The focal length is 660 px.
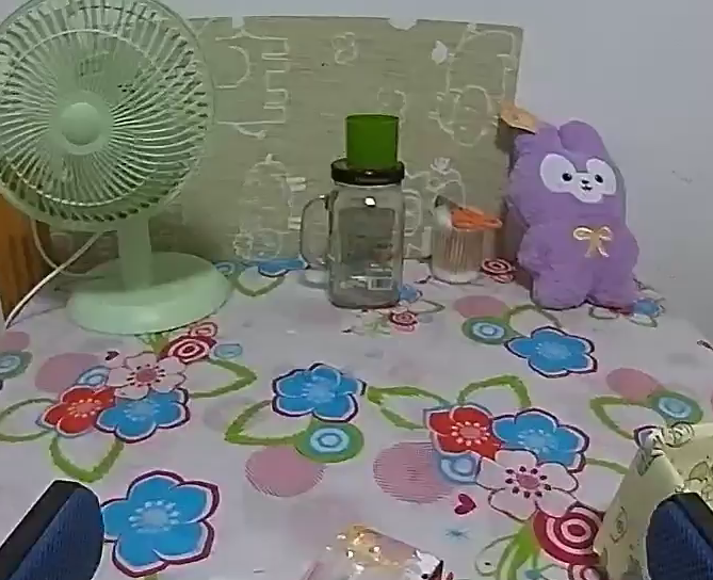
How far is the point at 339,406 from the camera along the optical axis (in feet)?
1.641

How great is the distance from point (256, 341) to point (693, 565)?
524 millimetres

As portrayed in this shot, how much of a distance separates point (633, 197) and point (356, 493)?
1.894 ft

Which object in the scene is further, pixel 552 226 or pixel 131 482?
pixel 552 226

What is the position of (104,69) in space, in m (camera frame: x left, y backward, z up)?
(0.198, -0.468, 0.173)

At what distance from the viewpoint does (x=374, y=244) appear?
63.6 cm

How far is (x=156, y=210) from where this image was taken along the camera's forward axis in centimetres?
56.1

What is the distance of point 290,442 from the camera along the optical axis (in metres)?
0.456

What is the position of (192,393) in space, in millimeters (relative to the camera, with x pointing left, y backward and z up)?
(132, -513, -83)

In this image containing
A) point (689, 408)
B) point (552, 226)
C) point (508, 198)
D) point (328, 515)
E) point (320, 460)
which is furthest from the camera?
point (508, 198)

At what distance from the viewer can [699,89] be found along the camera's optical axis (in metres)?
0.732

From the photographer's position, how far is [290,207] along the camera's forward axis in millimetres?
763

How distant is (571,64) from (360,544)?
62.3 centimetres

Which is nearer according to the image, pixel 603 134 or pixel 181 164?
pixel 181 164

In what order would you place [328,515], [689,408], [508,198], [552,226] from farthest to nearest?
[508,198], [552,226], [689,408], [328,515]

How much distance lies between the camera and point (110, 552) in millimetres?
348

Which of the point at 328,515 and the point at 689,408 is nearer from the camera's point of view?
the point at 328,515

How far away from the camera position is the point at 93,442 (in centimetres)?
44.6

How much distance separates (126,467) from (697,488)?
363 millimetres

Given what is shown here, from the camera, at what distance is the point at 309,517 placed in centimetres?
38.5

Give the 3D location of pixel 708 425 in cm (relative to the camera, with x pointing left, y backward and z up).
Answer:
(-18.3, -30.1, -7.0)

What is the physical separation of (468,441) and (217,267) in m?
0.405

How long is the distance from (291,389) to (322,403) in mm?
32
